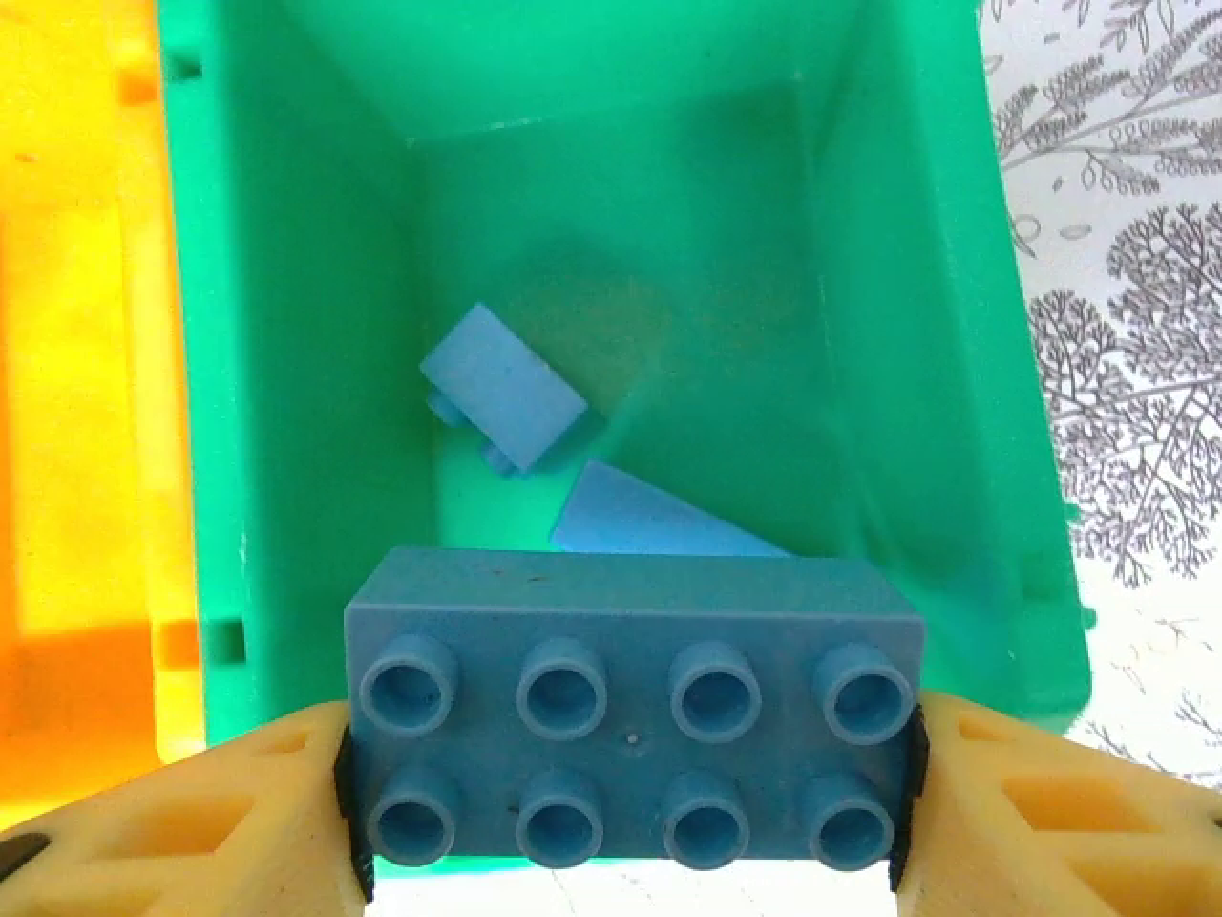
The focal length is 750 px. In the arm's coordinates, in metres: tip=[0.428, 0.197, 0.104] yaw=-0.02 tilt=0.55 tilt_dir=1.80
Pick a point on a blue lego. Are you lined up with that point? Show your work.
Blue lego: pixel (562, 711)
Where the gripper would land: (626, 742)
Error right in the image: about -0.004 m
Error up in the image: about 0.008 m
Image right, in the arm's axes = (cos(yaw), sin(yaw)) = (cos(-0.02), sin(-0.02)) = (1.000, -0.020)
Image up, in the arm's axes = (-sin(yaw), cos(yaw)) = (0.020, 1.000)
Move = error right * image right + error up * image up = -0.004 * (1.000, -0.020) + 0.008 * (0.020, 1.000) = (-0.004, 0.008) m
Target = tip + move = (0.428, 0.197) + (-0.004, 0.008) = (0.424, 0.205) m
Distance to move = sqrt((-0.004)^2 + 0.008^2) = 0.009 m
Lined up (within 0.02 m)? 0.009 < 0.02, so yes
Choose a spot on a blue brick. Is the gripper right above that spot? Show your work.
Blue brick: pixel (617, 514)
Where the gripper would land: (626, 742)
Error right in the image: about -0.009 m
Error up in the image: about 0.029 m
Image right, in the arm's axes = (cos(yaw), sin(yaw)) = (cos(-0.02), sin(-0.02)) = (1.000, -0.020)
Image up, in the arm's axes = (-sin(yaw), cos(yaw)) = (0.020, 1.000)
Move = error right * image right + error up * image up = -0.009 * (1.000, -0.020) + 0.029 * (0.020, 1.000) = (-0.008, 0.029) m
Target = tip + move = (0.428, 0.197) + (-0.008, 0.029) = (0.420, 0.226) m
Distance to move = sqrt((-0.008)^2 + 0.029^2) = 0.030 m
Lined up (within 0.02 m)? 0.030 >= 0.02, so no
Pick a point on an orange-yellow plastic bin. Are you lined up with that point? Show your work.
Orange-yellow plastic bin: pixel (100, 648)
Where the gripper would land: (626, 742)
Error right in the image: about -0.152 m
Error up in the image: about -0.003 m
Image right, in the arm's axes = (cos(yaw), sin(yaw)) = (cos(-0.02), sin(-0.02)) = (1.000, -0.020)
Image up, in the arm's axes = (-sin(yaw), cos(yaw)) = (0.020, 1.000)
Move = error right * image right + error up * image up = -0.152 * (1.000, -0.020) + (-0.003) * (0.020, 1.000) = (-0.152, 0.000) m
Target = tip + move = (0.428, 0.197) + (-0.152, 0.000) = (0.276, 0.197) m
Distance to move = sqrt((-0.152)^2 + 0.000^2) = 0.152 m
Lined up (within 0.02 m)? 0.152 >= 0.02, so no
